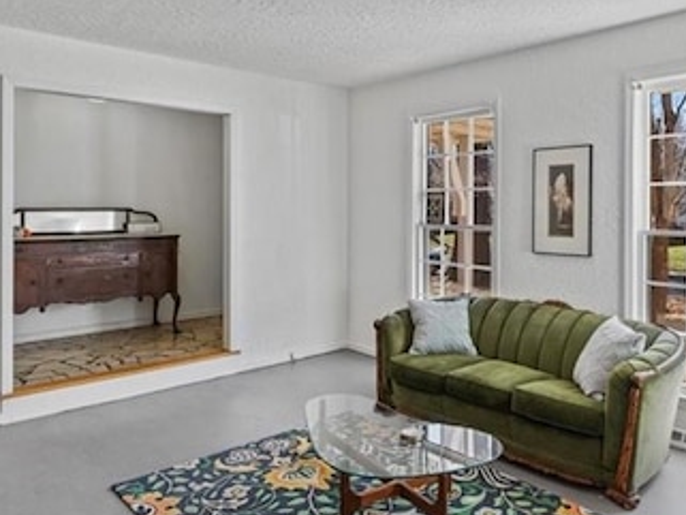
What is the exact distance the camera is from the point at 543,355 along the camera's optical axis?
12.2ft

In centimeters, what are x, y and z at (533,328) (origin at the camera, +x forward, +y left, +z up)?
(386, -127, -46)

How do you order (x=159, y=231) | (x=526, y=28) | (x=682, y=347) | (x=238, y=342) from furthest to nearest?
(x=159, y=231) → (x=238, y=342) → (x=526, y=28) → (x=682, y=347)

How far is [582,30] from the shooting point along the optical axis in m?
3.74

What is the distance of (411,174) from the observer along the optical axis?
5411mm

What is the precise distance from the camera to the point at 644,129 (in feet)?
11.9

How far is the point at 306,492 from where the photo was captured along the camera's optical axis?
3.14 m

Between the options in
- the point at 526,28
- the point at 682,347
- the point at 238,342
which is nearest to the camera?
the point at 682,347

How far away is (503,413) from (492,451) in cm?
67

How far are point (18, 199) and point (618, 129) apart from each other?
583cm

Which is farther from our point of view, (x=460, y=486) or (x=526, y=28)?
(x=526, y=28)

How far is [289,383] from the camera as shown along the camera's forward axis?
5113mm

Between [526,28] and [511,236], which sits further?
[511,236]

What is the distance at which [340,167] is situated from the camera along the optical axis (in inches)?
241

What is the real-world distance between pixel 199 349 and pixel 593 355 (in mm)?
3831

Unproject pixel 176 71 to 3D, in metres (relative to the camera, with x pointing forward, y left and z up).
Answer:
(5.00, 1.31, 1.52)

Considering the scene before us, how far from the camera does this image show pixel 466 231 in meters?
5.05

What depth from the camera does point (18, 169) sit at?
6.55 metres

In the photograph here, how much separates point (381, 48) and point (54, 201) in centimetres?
416

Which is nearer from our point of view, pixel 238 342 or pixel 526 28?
pixel 526 28

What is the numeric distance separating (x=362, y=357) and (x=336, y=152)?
2.05 meters

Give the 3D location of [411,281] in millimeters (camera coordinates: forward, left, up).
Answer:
(5492, -658, -203)

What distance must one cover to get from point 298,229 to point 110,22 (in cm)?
246
